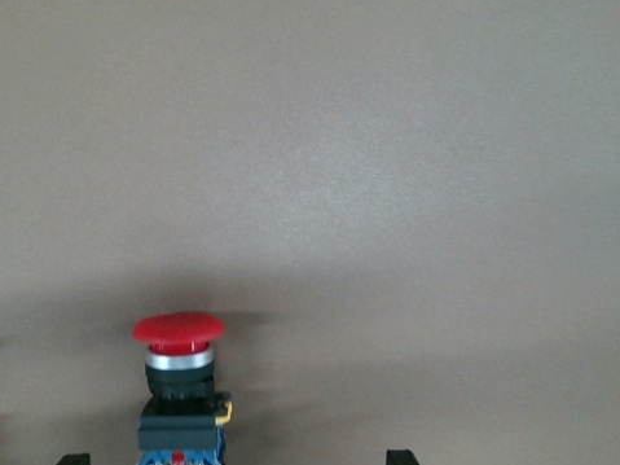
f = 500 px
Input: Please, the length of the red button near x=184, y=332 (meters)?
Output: around 0.037 m
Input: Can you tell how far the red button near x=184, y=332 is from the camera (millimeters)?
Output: around 212 mm
